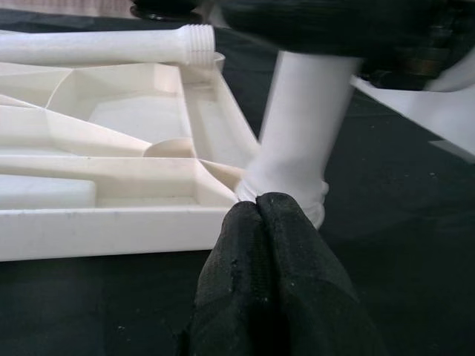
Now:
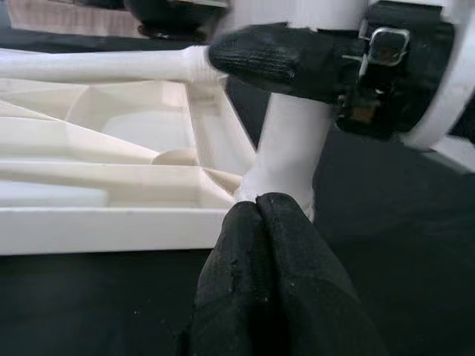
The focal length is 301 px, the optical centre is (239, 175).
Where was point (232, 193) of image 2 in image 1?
[233, 187]
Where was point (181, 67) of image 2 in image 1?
[174, 48]
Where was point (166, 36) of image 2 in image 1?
[160, 18]
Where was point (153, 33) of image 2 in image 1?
[146, 14]
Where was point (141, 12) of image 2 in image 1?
out of view
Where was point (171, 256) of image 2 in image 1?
[163, 259]
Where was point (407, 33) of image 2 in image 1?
out of view
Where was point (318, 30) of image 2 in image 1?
out of view
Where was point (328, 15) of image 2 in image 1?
out of view
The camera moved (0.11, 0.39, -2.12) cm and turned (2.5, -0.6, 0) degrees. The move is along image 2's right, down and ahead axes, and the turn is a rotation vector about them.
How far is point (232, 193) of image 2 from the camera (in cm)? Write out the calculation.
Same point in image 1: (233, 187)
Lens distortion: small
Corrected for the turn = (233, 187) rotated by (-2.5, 0.6, 0) degrees = (236, 200)
Shift in y = 200 - 193 = 7 px, too small to triangulate
Depth ≈ 19.9 cm
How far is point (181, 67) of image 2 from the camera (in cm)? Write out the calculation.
Same point in image 1: (174, 48)
Lens distortion: small
Corrected for the turn = (174, 48) rotated by (-2.5, 0.6, 0) degrees = (178, 63)
Shift in y = 63 - 67 = -4 px, too small to triangulate
Depth ≈ 37.0 cm
